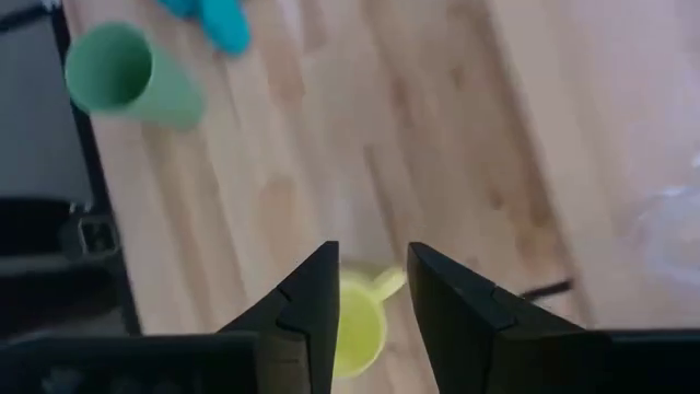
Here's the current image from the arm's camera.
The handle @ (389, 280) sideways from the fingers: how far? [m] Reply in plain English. Just about 0.033 m to the right.
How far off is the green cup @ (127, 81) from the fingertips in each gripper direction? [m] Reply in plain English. Should be 0.245 m to the left, 0.039 m up and 0.293 m forward.
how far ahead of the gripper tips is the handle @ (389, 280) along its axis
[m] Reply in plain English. The handle @ (389, 280) is 0.230 m ahead.
